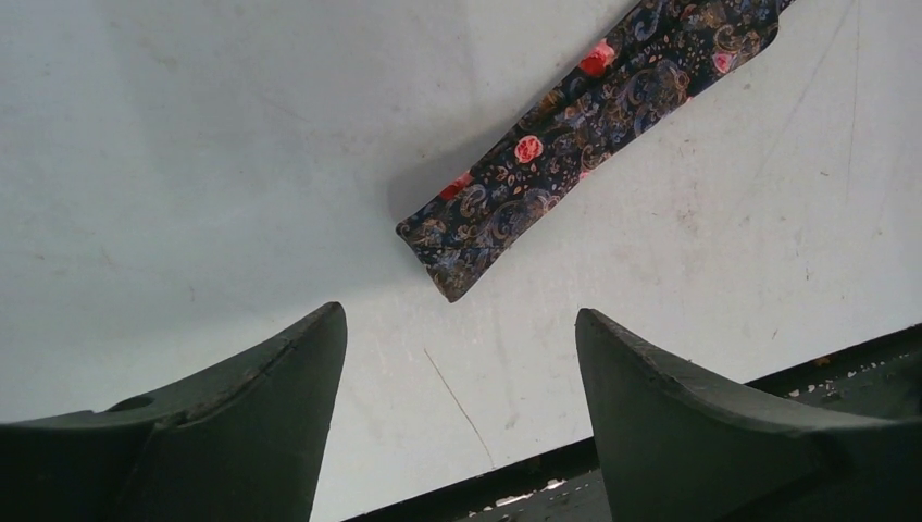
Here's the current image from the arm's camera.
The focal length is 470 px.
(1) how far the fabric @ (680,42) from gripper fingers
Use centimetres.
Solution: 16.7 centimeters
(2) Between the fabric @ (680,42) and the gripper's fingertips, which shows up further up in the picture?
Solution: the fabric @ (680,42)
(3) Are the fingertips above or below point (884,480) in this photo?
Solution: above
